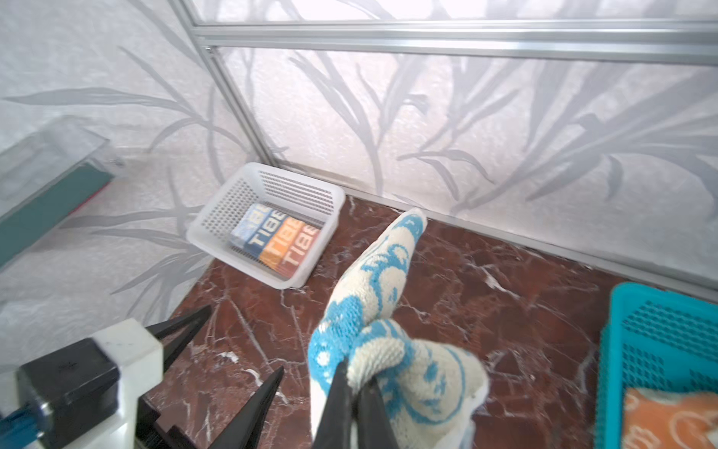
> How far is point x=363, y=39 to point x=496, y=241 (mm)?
476 mm
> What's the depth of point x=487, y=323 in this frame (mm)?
511 mm
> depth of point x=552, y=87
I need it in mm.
379 mm
